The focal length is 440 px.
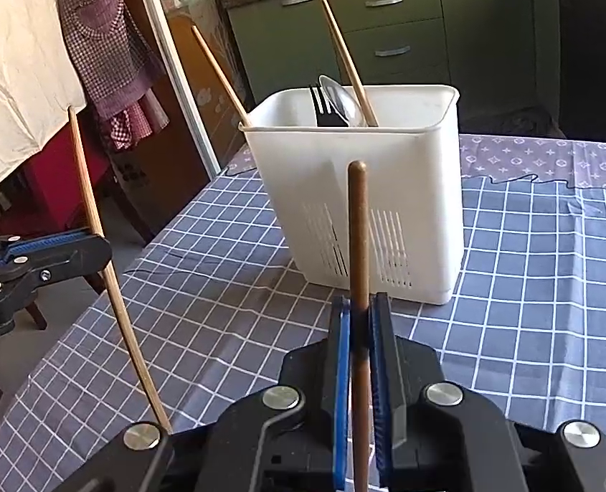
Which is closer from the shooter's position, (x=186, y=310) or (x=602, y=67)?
(x=186, y=310)

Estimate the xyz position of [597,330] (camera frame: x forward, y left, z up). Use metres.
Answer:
(0.266, -0.210, -0.067)

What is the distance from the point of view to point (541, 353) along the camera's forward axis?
0.27m

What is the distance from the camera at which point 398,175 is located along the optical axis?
10.13 inches

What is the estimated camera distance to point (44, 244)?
0.19 meters

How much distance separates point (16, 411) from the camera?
0.35 metres

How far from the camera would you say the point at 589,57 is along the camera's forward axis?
1092 millimetres

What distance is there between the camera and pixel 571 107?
4.429 feet

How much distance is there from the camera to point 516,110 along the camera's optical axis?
5.820 ft

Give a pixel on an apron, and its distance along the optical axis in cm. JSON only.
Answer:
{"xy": [98, 12], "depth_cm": 107.9}

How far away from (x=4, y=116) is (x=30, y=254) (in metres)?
1.02

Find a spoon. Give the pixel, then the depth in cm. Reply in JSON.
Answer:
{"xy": [340, 102], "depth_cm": 29.0}

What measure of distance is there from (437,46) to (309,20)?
1.782 feet

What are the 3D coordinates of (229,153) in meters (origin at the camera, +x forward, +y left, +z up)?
(1.633, 0.283, 0.346)

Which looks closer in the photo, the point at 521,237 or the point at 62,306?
the point at 521,237

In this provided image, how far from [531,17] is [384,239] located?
5.673ft

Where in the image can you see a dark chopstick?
(360, 234)

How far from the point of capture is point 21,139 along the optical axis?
3.186 ft

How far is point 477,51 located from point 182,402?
1.79 m
